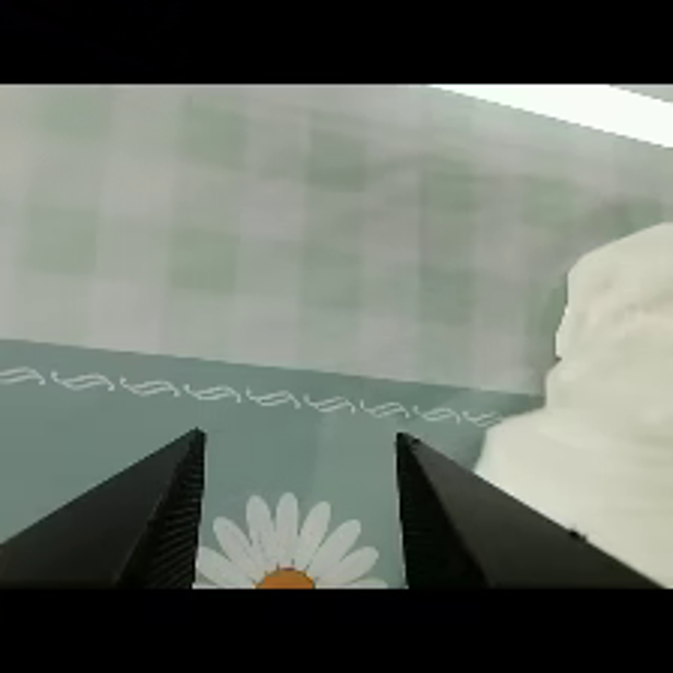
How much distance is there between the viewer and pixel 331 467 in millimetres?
413

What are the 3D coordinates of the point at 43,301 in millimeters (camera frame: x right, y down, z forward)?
(-143, -24, 381)

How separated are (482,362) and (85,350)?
240 millimetres

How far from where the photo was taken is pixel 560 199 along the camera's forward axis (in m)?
0.503

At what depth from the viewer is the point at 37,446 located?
0.366 meters

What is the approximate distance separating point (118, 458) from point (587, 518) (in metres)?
0.292

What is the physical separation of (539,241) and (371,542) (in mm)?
233

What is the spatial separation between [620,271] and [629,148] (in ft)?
0.323

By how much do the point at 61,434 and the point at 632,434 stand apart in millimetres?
361

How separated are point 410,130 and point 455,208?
0.059 m

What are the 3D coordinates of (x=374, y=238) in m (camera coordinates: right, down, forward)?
(0.038, -0.068, 0.451)

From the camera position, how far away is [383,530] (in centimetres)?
41.5

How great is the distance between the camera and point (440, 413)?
0.442m

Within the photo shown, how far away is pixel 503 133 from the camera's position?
1.635ft

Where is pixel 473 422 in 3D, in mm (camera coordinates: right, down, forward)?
(99, 46, 448)

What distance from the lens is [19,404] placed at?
0.367 metres

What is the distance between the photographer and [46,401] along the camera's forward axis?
0.372 meters

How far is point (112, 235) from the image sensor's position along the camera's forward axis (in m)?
0.400
